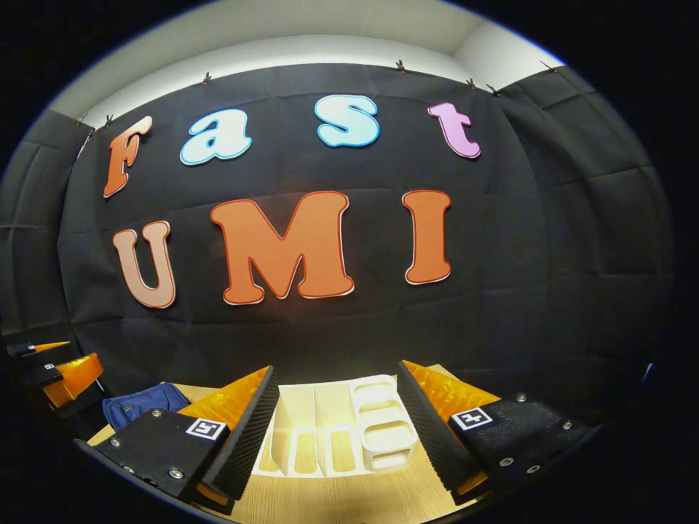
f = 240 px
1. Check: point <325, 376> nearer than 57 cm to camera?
no
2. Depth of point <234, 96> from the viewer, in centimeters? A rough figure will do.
approx. 64 cm
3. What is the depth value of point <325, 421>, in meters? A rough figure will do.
approx. 0.47 m
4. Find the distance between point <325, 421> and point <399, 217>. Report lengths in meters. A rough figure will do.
approx. 0.70 m
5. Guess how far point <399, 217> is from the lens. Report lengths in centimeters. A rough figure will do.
approx. 73 cm
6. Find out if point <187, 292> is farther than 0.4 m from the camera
yes
